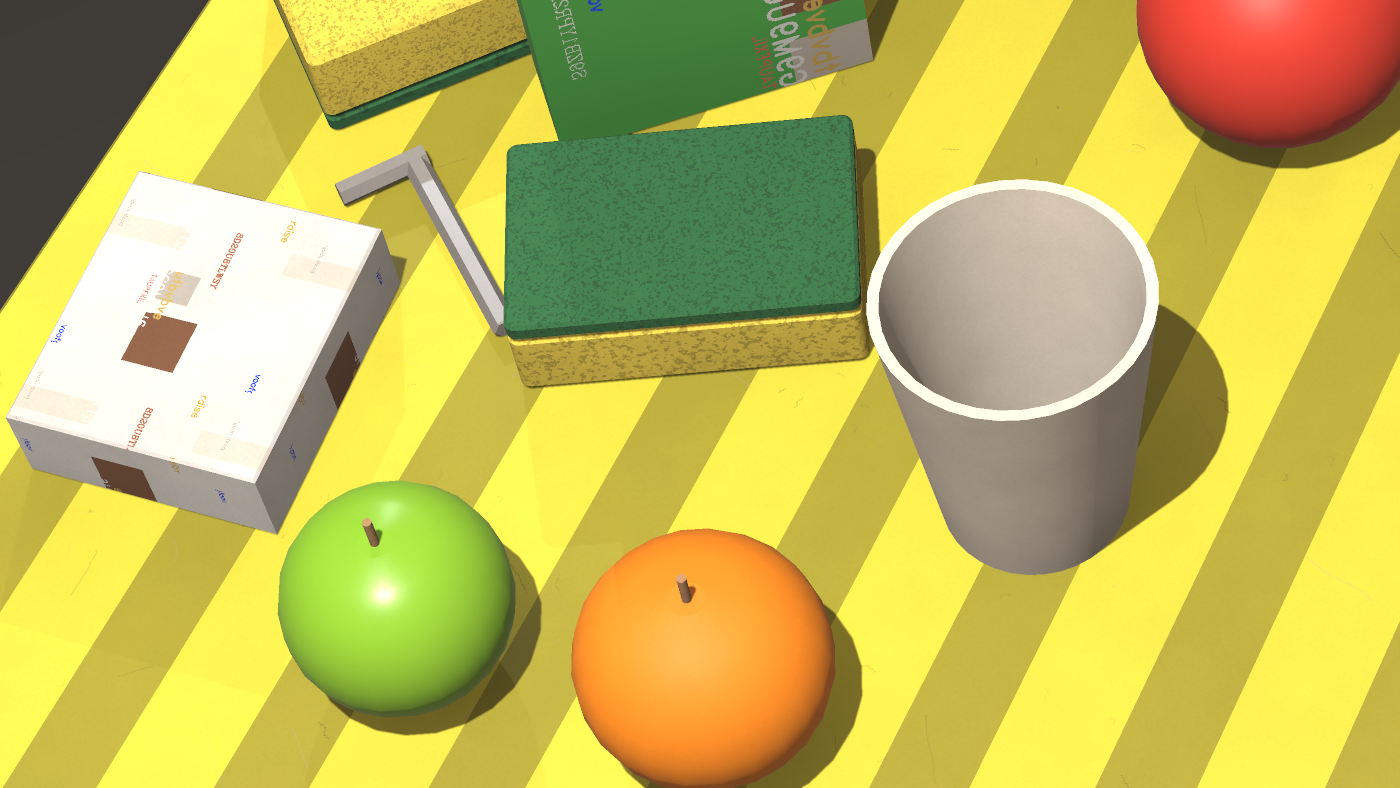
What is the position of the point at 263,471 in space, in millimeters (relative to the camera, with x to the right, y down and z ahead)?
(-117, 21, 1048)

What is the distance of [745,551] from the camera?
979 mm

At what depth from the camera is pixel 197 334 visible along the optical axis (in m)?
1.073

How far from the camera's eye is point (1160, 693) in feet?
3.296

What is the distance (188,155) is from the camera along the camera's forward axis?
45.04 inches

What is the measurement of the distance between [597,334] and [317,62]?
0.410ft

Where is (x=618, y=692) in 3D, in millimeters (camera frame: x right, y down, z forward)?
(-20, 74, 968)

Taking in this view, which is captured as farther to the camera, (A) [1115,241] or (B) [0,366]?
(B) [0,366]

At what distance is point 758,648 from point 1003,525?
0.080m

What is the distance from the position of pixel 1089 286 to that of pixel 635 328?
130mm

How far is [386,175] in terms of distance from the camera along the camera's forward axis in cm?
112.3

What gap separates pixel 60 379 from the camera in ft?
3.515

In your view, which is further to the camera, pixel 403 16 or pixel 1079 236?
pixel 403 16

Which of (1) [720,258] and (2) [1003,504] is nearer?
(2) [1003,504]

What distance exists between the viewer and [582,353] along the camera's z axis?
1067 millimetres

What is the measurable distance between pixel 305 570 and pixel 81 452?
102 mm

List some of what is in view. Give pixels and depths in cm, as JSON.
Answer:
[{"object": "hex key", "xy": [442, 220], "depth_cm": 111.0}, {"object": "cup", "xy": [1020, 340], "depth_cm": 102.8}]

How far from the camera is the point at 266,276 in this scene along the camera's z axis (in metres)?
1.081
